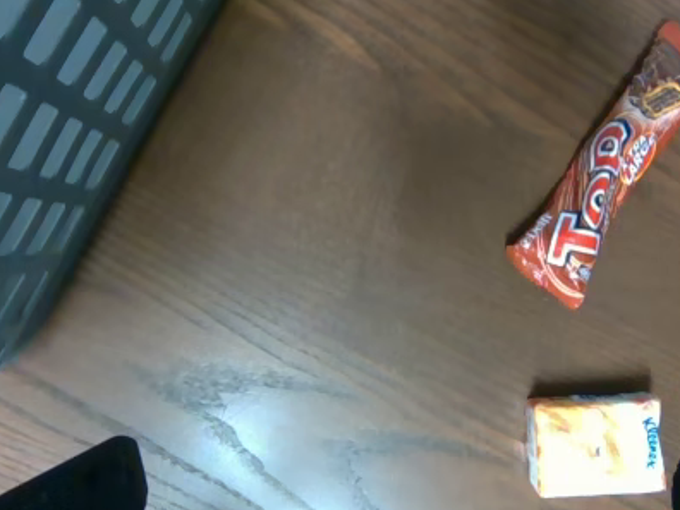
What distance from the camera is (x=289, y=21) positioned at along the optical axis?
1.113 feet

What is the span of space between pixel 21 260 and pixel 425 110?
22.2cm

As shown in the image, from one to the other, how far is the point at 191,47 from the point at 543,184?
0.216m

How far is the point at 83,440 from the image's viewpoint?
0.335 metres

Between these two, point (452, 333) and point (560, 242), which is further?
point (452, 333)

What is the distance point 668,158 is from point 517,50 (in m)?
0.115

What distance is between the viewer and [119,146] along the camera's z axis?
299 millimetres

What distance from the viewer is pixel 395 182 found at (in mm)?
331

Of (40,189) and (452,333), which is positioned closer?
(40,189)

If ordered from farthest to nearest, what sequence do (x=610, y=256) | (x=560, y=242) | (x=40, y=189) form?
(x=610, y=256)
(x=560, y=242)
(x=40, y=189)

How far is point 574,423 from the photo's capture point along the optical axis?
0.957 ft

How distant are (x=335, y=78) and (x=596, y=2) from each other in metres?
0.168

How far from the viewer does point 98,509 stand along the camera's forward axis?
90mm

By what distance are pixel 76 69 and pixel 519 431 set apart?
0.287 meters

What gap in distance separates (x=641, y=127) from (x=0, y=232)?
318 millimetres

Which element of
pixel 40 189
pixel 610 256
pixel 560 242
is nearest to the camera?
pixel 40 189

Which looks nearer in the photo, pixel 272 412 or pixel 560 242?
pixel 560 242

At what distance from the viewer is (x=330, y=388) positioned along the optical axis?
32.8 cm

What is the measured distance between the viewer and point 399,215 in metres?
0.331

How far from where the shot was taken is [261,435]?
1.081 ft

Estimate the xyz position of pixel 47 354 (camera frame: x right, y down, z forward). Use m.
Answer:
(-0.166, 0.057, 0.338)

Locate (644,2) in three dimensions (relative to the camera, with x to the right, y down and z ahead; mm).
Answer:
(189, -157, 328)

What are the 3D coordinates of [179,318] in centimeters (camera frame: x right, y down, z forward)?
(-9.1, 3.7, 33.5)
